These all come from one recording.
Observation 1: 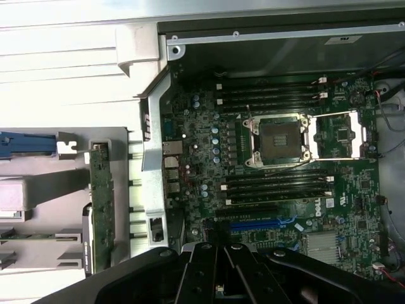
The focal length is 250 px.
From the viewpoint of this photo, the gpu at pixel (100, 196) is 30.4 centimetres away.
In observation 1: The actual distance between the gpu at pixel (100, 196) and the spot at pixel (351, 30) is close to 31.2 centimetres.
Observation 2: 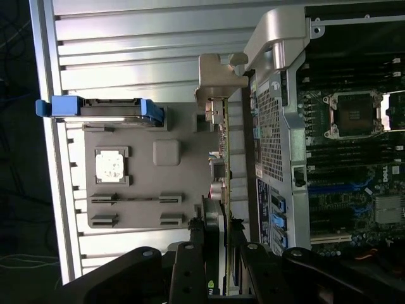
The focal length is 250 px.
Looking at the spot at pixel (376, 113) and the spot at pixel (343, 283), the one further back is the spot at pixel (376, 113).
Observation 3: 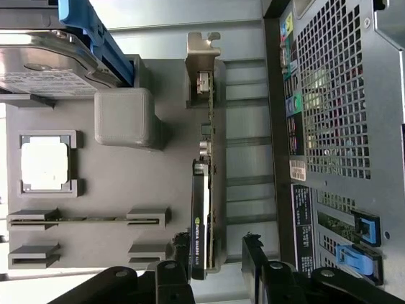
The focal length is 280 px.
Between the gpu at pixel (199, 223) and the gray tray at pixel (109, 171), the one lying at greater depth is the gray tray.
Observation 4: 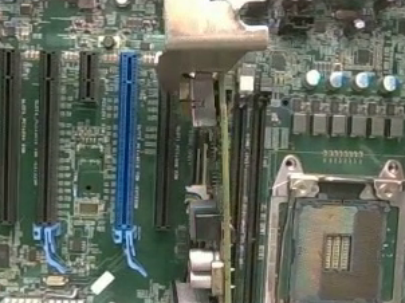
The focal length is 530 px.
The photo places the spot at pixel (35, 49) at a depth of 27.2 centimetres.
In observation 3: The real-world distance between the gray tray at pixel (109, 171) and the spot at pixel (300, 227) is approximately 19.5 centimetres.
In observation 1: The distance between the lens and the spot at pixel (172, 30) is 19.9 centimetres.
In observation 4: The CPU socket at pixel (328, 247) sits 28.8 centimetres from the camera.
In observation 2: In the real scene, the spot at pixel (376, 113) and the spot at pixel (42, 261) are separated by 154.8 centimetres, point to point.
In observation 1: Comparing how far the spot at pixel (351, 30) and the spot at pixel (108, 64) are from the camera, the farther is the spot at pixel (108, 64).
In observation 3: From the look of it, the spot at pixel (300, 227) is 27.2 centimetres from the camera.
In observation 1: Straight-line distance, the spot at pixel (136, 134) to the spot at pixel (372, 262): 39.4 centimetres.
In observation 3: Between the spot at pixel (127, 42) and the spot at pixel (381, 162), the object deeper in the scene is the spot at pixel (127, 42).
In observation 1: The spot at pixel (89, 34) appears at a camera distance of 36.3 centimetres.
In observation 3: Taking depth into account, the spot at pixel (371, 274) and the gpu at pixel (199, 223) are 11.1 centimetres apart.
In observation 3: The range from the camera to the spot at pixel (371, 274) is 14.7 centimetres.
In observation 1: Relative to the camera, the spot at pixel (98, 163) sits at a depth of 30.1 centimetres.
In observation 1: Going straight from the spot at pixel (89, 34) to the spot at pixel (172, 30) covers 23.0 centimetres.
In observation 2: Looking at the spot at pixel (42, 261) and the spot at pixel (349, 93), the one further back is the spot at pixel (42, 261).
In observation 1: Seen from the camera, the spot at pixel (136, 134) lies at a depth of 36.9 centimetres.
